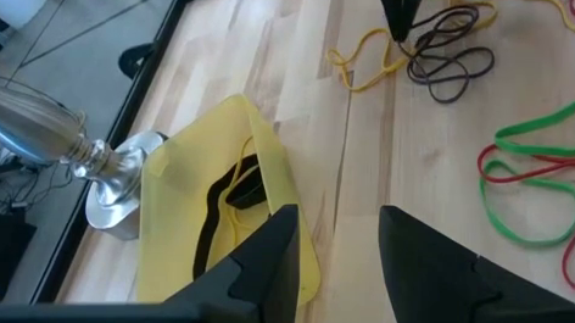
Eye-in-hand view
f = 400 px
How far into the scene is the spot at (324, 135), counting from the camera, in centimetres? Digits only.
36.3
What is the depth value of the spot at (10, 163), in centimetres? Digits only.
317.9
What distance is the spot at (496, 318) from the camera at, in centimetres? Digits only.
5.2
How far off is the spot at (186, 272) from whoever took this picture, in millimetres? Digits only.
352
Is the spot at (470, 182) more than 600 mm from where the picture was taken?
No
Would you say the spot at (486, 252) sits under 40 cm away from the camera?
Yes
